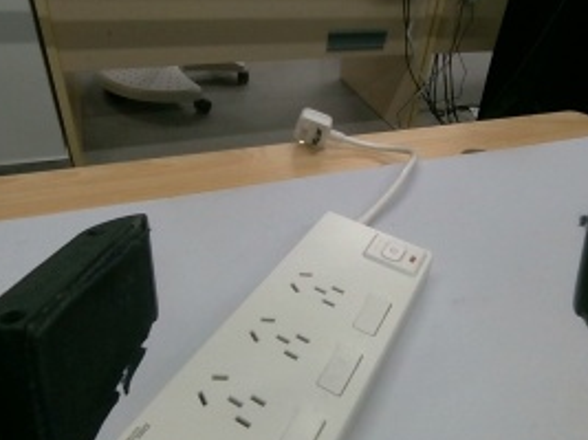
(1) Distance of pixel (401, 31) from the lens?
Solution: 1519 millimetres
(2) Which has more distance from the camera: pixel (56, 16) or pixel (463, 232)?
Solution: pixel (56, 16)
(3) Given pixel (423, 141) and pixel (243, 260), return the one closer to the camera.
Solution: pixel (243, 260)
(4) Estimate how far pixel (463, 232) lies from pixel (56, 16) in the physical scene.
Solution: 1212 millimetres
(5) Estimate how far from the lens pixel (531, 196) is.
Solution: 438 millimetres
